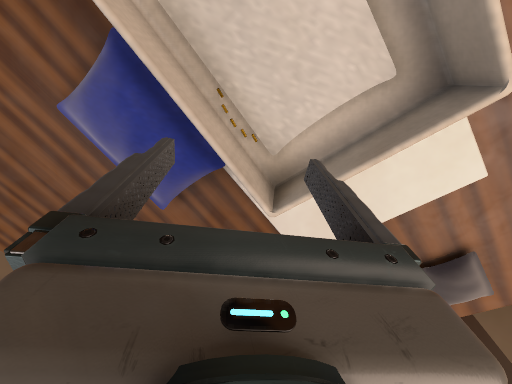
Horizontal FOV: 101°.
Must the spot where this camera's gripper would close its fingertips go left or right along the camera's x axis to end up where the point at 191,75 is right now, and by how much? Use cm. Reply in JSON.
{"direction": "left", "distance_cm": 7.5}

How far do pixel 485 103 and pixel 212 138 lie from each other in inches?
10.87

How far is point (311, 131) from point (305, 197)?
10.0cm

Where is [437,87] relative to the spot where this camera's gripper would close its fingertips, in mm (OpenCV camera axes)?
(235, -98, 54)

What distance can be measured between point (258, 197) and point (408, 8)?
0.879 ft

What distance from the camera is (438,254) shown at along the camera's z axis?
393 mm

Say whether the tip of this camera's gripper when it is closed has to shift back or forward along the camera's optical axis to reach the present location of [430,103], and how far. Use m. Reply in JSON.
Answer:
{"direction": "forward", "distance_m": 0.048}

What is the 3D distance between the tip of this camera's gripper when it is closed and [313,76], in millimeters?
148

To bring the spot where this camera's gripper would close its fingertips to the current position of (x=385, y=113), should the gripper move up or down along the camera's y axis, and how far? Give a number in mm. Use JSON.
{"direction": "up", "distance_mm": 73}

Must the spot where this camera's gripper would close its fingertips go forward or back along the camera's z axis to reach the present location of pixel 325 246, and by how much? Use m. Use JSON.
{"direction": "back", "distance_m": 0.125}

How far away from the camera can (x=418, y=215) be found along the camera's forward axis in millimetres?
361

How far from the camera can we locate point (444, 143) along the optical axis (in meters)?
0.29

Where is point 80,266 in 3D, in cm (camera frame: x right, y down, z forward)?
(-4.7, 2.0, 5.7)

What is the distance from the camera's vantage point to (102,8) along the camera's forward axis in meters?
0.20

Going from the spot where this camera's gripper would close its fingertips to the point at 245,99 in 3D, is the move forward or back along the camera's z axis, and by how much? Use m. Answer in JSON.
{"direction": "forward", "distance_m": 0.079}

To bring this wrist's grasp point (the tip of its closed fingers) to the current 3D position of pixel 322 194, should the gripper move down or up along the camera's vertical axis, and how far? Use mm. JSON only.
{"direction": "down", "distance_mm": 33}

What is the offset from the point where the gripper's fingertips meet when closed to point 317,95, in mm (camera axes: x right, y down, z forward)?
(90, -92, 62)

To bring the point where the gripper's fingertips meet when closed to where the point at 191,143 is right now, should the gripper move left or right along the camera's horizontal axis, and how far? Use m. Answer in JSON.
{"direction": "left", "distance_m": 0.083}

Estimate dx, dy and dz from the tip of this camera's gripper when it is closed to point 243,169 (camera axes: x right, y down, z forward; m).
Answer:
(-0.004, 0.001, 0.074)

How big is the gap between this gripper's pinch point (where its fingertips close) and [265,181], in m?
0.13
